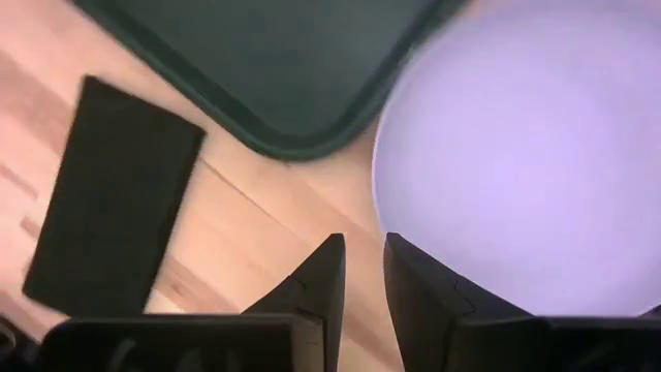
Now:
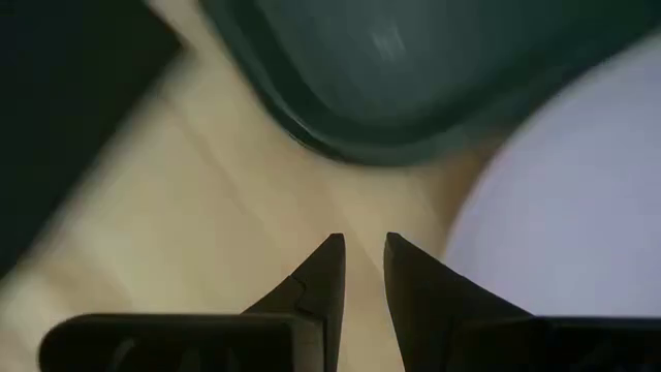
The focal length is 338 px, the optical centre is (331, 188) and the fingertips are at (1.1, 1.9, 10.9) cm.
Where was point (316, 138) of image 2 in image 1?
[281, 153]
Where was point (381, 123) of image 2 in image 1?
[319, 129]
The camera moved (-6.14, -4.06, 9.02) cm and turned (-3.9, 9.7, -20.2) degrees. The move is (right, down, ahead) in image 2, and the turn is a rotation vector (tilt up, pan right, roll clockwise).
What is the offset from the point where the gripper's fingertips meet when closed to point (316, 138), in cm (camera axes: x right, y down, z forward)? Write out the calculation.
Match in image 1: (281, 153)
Lens distortion: small
With the camera's turn undone = (281, 153) rotated by (3.9, -9.7, 20.2) degrees = (241, 102)
Shift in x = 241 - 316 = -75 px
Pixels from centre = 241 - 331 = -90 px
Depth = (focal length × move right - pixels from centre × move ahead) / shift = (338 × (-6.14) - (-90) × 9.02) / (-75) = (-2075.32 - (-811.8)) / (-75) = -1263.52 / (-75) = 16.8 cm
Right of the camera = (x - centre x) × depth / focal length = (316 - 331) × 16.8 / 338 = -0.7 cm
Down from the camera = (y - centre y) × depth / focal length = (138 - 188) × 16.8 / 338 = -2.5 cm
From the fingertips = (right, down, depth) - fingertips = (-0.7, -2.5, 16.8) - (1.1, 1.9, 10.9) = (-1.8, -4.4, 5.9) cm
Would the fingertips close on that exact spot? no
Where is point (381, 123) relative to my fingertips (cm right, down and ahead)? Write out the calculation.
Match in image 1: (319, 129)
Lens distortion: small
With the camera's turn undone = (319, 129) rotated by (3.9, -9.7, 20.2) degrees = (288, 94)
Shift in x = 288 - 381 = -93 px
Pixels from centre = 288 - 331 = -43 px
Depth = (focal length × move right - pixels from centre × move ahead) / shift = (338 × (-6.14) - (-43) × 9.02) / (-93) = (-2075.32 - (-387.86)) / (-93) = -1687.46 / (-93) = 18.1 cm
Right of the camera = (x - centre x) × depth / focal length = (381 - 331) × 18.1 / 338 = 2.7 cm
Down from the camera = (y - centre y) × depth / focal length = (123 - 188) × 18.1 / 338 = -3.5 cm
From the fingertips = (right, down, depth) - fingertips = (2.7, -3.5, 18.1) - (1.1, 1.9, 10.9) = (1.6, -5.4, 7.2) cm
Would the fingertips close on that exact spot? no
